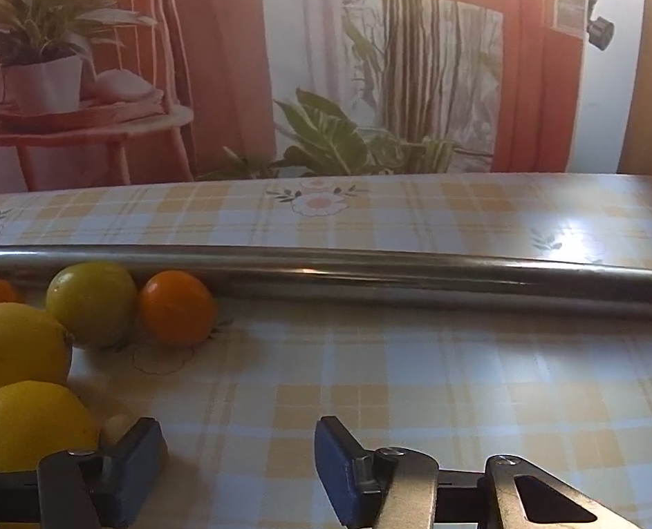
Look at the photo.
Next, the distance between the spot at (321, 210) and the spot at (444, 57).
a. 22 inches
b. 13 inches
b
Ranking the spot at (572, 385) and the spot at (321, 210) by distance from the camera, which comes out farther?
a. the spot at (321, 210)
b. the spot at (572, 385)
a
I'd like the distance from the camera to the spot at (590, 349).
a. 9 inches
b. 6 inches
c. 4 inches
a
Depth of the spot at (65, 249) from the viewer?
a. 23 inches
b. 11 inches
b
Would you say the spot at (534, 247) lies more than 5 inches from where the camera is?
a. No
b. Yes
b
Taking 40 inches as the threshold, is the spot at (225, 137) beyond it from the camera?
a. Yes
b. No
b
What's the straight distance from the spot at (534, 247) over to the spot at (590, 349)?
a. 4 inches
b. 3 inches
a
